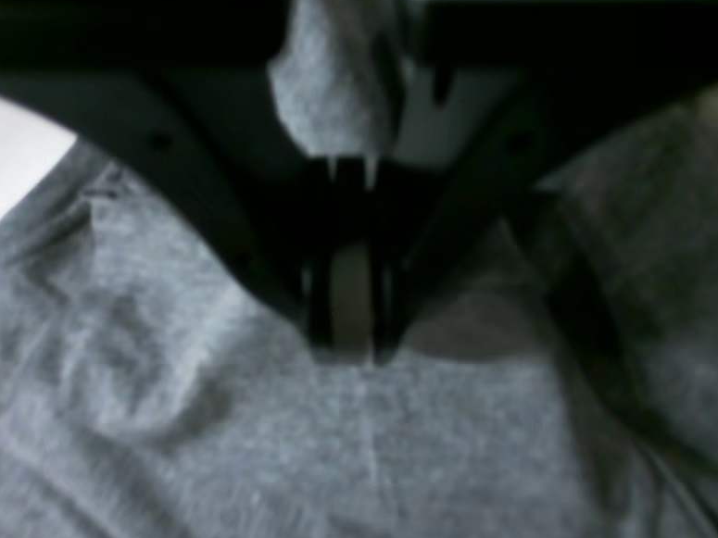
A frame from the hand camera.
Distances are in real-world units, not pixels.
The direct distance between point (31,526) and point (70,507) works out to 23 millimeters.
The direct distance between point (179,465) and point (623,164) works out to 181 millimeters.
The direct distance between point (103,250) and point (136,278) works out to 18 millimeters.
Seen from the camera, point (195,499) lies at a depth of 185 millimeters.
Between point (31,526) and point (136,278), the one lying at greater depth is point (31,526).
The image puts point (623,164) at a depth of 138 millimeters.
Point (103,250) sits 179 millimeters from the camera.
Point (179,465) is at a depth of 187 millimeters.
